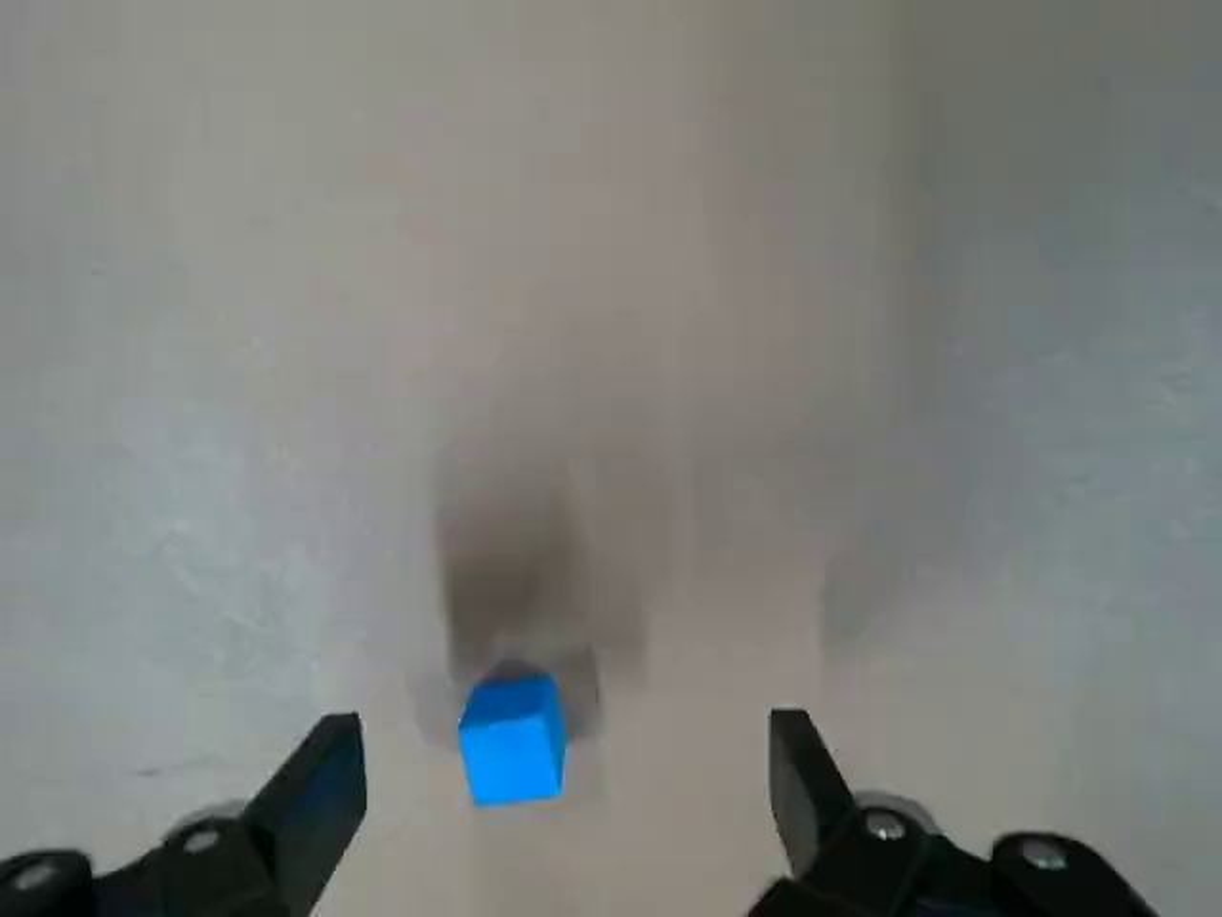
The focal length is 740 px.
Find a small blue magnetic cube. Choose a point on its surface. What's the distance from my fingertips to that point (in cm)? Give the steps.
Where the fingertips would meet: at (573, 721), depth ≈ 15.6 cm
Small blue magnetic cube: at (510, 730), depth ≈ 15.7 cm
Ahead = object depth - fingertip depth = 15.7 - 15.6 = 0.1 cm
Right of the fingertips ≈ -1.3 cm
Down from the fingertips ≈ 0.3 cm
Straight-line distance = √(ahead² + right² + down²) = √(0.1² + (-1.3)² + 0.3²) = 1.3 cm
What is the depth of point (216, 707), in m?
0.18
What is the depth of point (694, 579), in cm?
17.6
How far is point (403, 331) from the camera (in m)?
0.16
